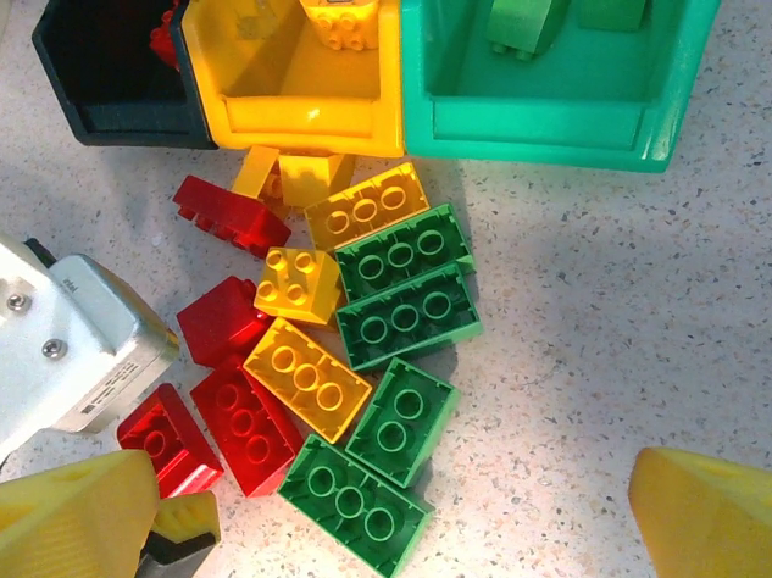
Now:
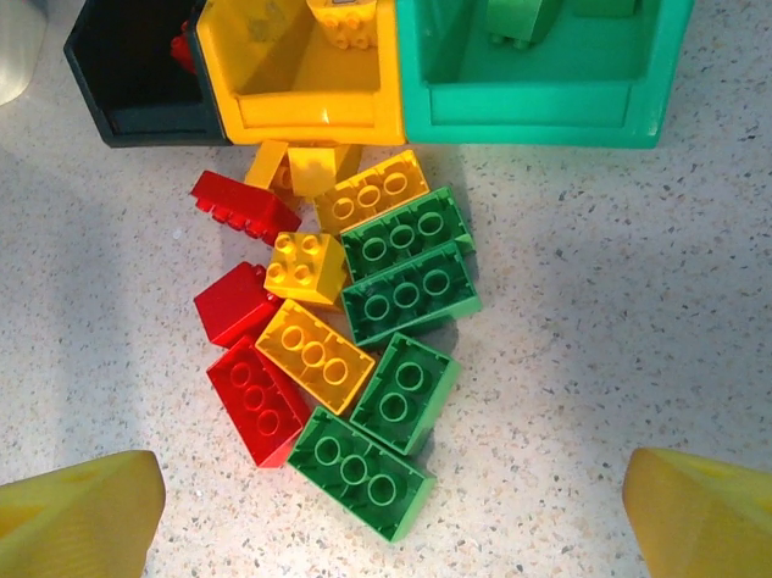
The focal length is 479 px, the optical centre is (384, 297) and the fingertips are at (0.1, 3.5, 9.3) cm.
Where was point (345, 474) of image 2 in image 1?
[340, 507]
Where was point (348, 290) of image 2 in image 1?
[343, 311]
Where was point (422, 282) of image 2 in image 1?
[422, 304]
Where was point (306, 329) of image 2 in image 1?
[298, 350]
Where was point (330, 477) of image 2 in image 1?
[323, 507]
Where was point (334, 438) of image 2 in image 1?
[328, 468]
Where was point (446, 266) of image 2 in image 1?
[447, 288]
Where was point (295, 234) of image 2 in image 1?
[287, 250]
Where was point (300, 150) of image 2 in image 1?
[292, 158]
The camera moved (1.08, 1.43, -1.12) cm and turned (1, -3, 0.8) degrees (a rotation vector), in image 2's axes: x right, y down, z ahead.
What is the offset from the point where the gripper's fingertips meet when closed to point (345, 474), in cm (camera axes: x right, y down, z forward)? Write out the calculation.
Same point in image 1: (340, 507)
Lens distortion: small
Corrected for the turn = (340, 507) rotated by (-1, 3, -0.8) degrees = (368, 517)
Shift in y = 517 - 474 = 43 px
Pixels from centre = 517 - 297 = 220 px
Depth = (focal length * move down - pixels from centre * move ahead) / shift = (479 * 1.43 - 220 * (-1.12)) / 43 = (684.97 - (-246.4)) / 43 = 931.37 / 43 = 21.7 cm
Right of the camera = (x - centre x) * depth / focal length = (345 - 384) * 21.7 / 479 = -1.8 cm
Down from the camera = (y - centre y) * depth / focal length = (474 - 297) * 21.7 / 479 = 8.0 cm
From the fingertips = (right, down, depth) - fingertips = (-1.8, 8.0, 21.7) - (0.1, 3.5, 9.3) = (-1.9, 4.5, 12.4) cm
Between the fingers? no
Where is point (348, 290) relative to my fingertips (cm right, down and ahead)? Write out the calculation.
Same point in image 1: (343, 311)
Lens distortion: small
Corrected for the turn = (343, 311) rotated by (-1, 3, -0.8) degrees = (368, 320)
Shift in y = 320 - 290 = 30 px
Pixels from centre = 320 - 297 = 23 px
Depth = (focal length * move down - pixels from centre * move ahead) / shift = (479 * 1.43 - 23 * (-1.12)) / 30 = (684.97 - (-25.76)) / 30 = 710.73 / 30 = 23.7 cm
Right of the camera = (x - centre x) * depth / focal length = (348 - 384) * 23.7 / 479 = -1.8 cm
Down from the camera = (y - centre y) * depth / focal length = (290 - 297) * 23.7 / 479 = -0.3 cm
From the fingertips = (right, down, depth) - fingertips = (-1.8, -0.3, 23.7) - (0.1, 3.5, 9.3) = (-1.9, -3.8, 14.4) cm
Between the fingers? no
